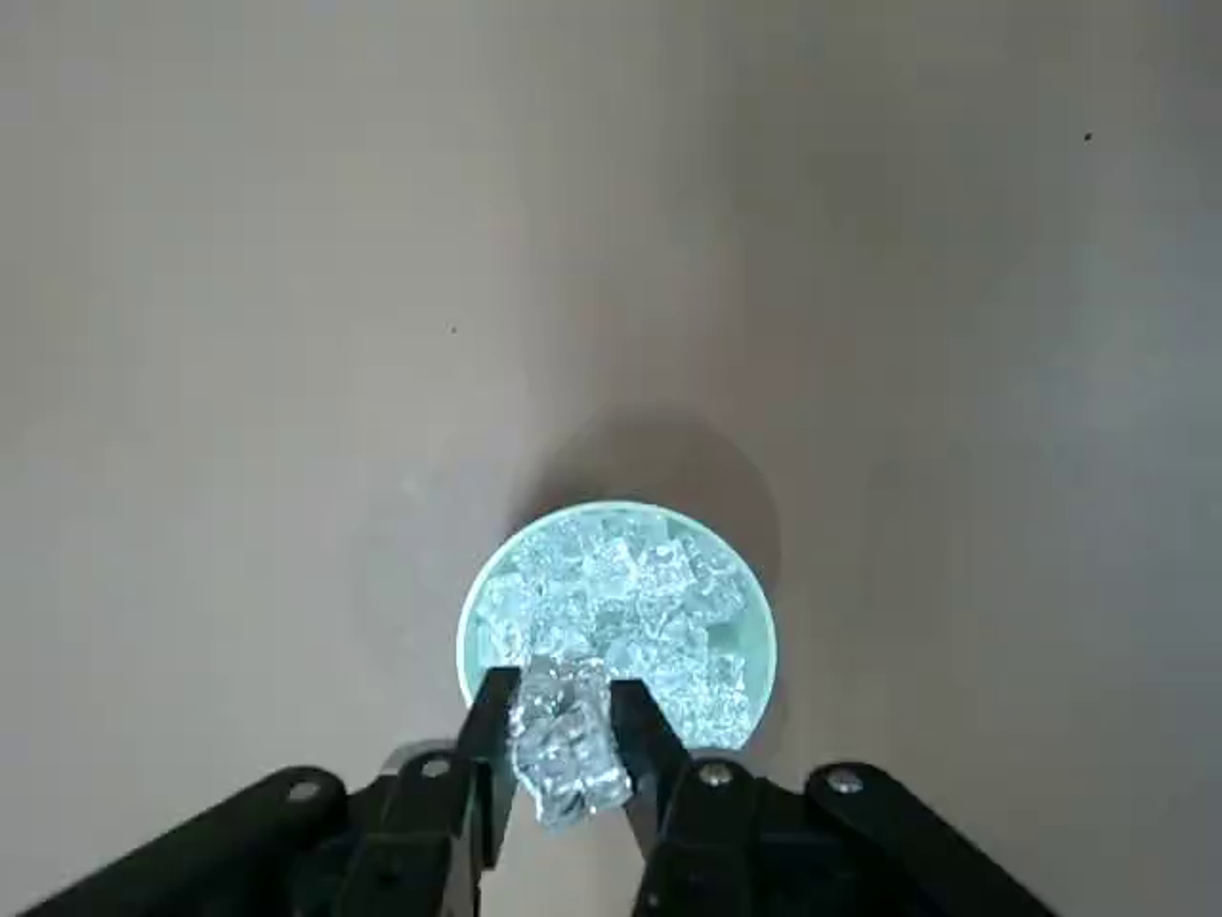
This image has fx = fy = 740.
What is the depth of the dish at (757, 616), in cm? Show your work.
Real size ≈ 12.9 cm
Opposite edges: (472, 585), (775, 648)
Size in pixels = sqrt((775 - 472)^2 + (648 - 585)^2) = 309 px
Depth = focal length * real size / size in pixels = 740 * 12.9 / 309 = 30.9 cm
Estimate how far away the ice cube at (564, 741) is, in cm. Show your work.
Real size ≈ 3.0 cm
Opposite edges: (547, 656), (580, 815)
Size in pixels = sqrt((580 - 547)^2 + (815 - 656)^2) = 162 px
Depth = focal length * real size / size in pixels = 740 * 3.0 / 162 = 13.7 cm
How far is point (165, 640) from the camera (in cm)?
36.5
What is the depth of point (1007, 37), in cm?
32.3
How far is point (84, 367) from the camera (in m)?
0.344
